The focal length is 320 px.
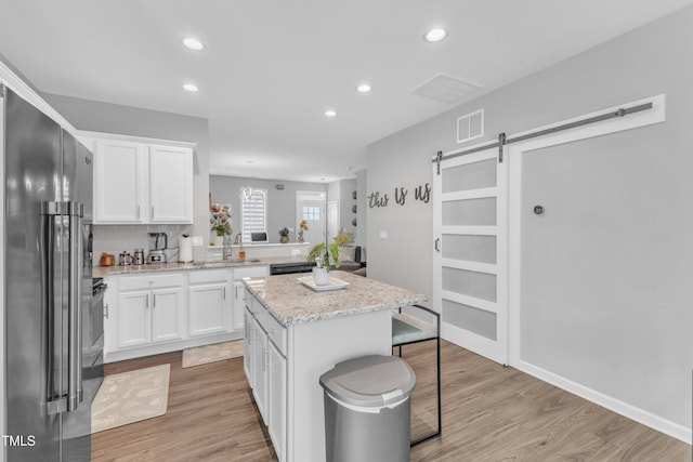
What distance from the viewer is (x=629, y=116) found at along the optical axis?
2230 mm

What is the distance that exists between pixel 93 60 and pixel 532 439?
4.30 m

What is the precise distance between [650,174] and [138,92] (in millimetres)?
4432

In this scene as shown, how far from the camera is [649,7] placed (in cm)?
199

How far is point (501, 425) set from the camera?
7.11 feet

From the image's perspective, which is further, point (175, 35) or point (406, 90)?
point (406, 90)

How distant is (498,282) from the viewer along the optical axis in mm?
3129

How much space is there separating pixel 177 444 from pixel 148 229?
2587 millimetres

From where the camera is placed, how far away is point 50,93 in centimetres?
325

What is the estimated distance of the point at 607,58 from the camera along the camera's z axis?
2.36m

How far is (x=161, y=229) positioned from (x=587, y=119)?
441 cm

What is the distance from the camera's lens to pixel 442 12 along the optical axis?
2.04 m

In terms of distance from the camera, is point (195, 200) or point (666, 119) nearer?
point (666, 119)

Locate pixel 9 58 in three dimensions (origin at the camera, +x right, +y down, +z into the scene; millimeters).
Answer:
(-2720, -1388, 2562)

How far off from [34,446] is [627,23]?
3798 millimetres

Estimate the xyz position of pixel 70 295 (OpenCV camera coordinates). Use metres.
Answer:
(-1.03, 0.24, 1.19)

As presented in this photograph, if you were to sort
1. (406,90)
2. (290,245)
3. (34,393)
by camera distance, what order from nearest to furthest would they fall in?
(34,393)
(406,90)
(290,245)

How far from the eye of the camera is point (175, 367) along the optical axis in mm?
3088

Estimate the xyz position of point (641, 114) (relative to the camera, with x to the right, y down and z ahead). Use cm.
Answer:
(202, -80, 218)

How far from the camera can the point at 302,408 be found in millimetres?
1612

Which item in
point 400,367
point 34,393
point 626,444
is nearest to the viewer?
point 34,393

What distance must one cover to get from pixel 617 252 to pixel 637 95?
110 centimetres

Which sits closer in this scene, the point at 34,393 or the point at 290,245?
the point at 34,393
